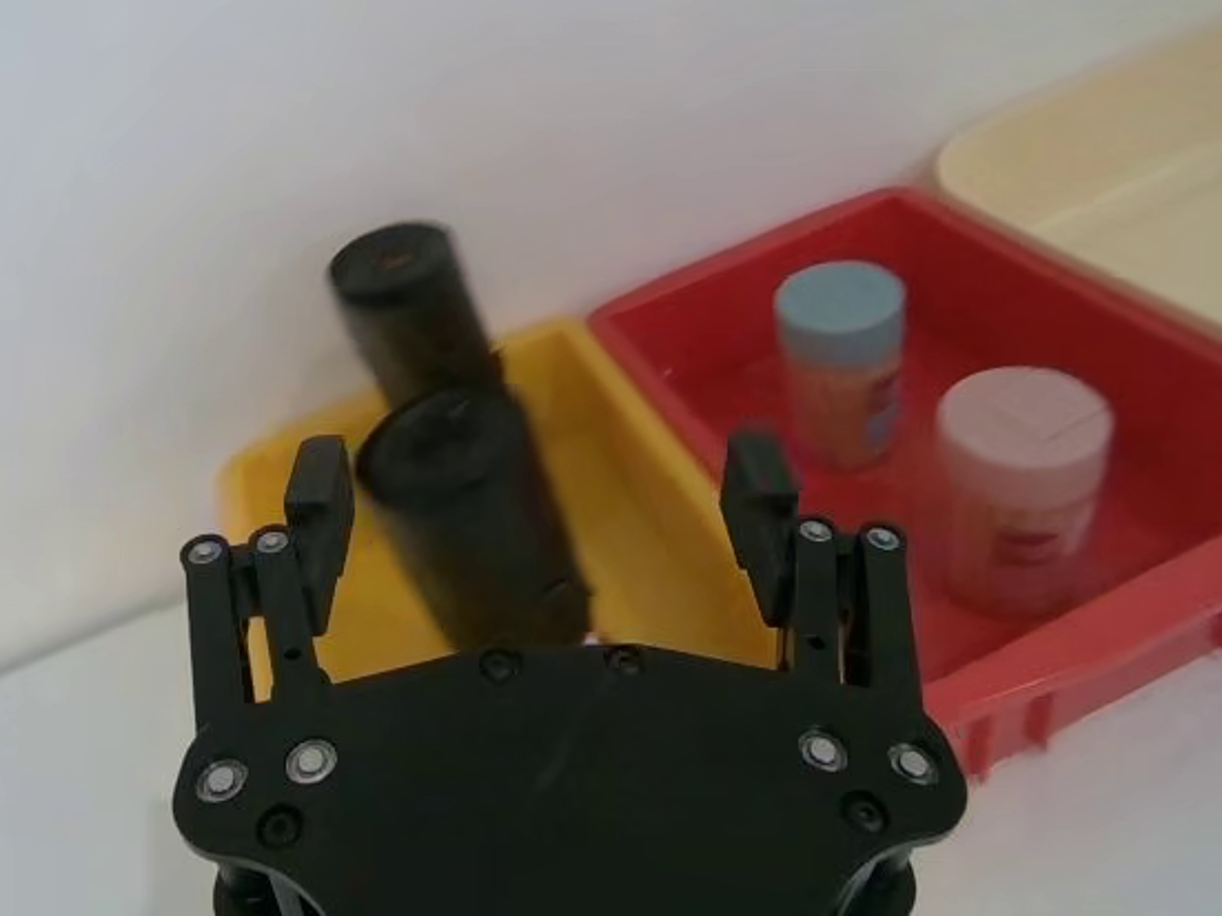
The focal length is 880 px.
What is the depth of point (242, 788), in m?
0.103
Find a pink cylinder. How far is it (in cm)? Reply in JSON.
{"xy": [1025, 433], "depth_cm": 28.7}
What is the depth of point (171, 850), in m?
0.330
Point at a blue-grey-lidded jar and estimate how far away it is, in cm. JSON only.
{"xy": [837, 307], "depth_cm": 36.7}
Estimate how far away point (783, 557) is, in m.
0.151
